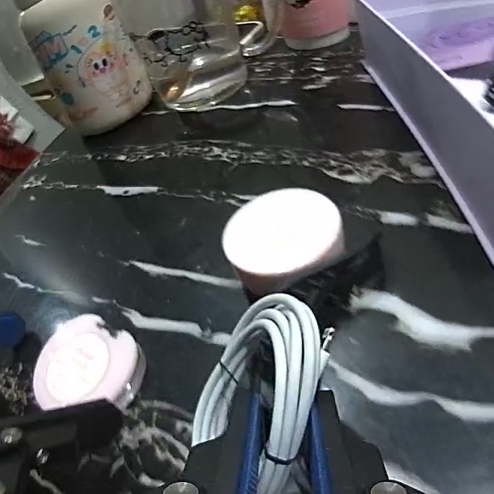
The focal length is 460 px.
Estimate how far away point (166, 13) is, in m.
0.265
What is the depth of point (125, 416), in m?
0.175
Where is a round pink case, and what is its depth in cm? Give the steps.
Position in the image: (282, 238)
Edge pixels: (230, 263), (337, 207)
Span in the image = √((337 − 230)² + (263 − 207)²) = 121 px
Physical span ≈ 5.0 cm
Depth = focal length × physical span / span in the image = 460 × 5.0 / 121 = 19.0 cm
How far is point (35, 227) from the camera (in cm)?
29.0
